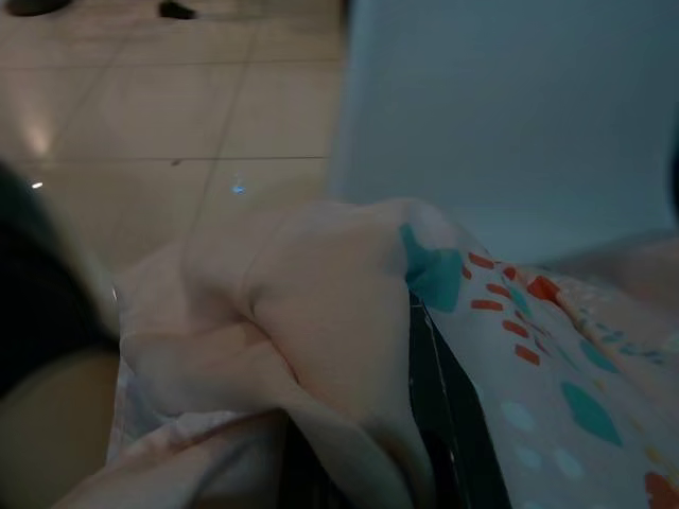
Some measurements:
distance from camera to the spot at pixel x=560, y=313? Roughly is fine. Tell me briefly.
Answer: Estimated at 141 millimetres.
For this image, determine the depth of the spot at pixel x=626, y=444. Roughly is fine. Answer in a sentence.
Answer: It's roughly 90 millimetres from the lens.
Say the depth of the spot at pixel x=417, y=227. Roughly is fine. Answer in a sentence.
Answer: The camera is 108 millimetres from the spot at pixel x=417, y=227.
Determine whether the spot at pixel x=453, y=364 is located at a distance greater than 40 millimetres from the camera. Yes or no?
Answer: Yes
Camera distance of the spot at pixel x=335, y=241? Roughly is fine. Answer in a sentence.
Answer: The depth is 96 millimetres.
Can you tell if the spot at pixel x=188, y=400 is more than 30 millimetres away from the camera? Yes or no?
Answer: Yes
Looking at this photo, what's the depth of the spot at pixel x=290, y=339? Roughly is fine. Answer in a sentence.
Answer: Its depth is about 74 millimetres.
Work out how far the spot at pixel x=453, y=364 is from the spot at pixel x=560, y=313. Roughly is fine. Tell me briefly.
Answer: roughly 90 millimetres
